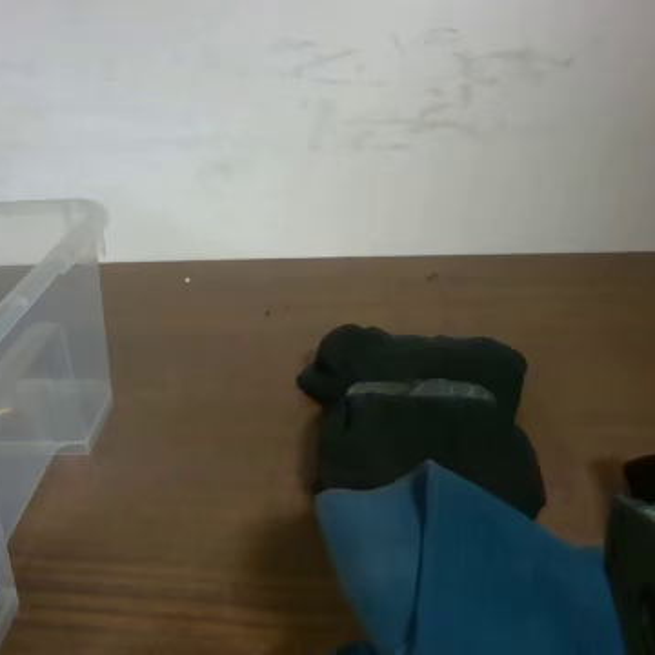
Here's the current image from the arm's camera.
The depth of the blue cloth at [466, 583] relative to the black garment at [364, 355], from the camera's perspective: closer.
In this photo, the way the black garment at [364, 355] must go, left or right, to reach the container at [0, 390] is left.
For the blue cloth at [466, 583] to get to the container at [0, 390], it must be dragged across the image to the left.
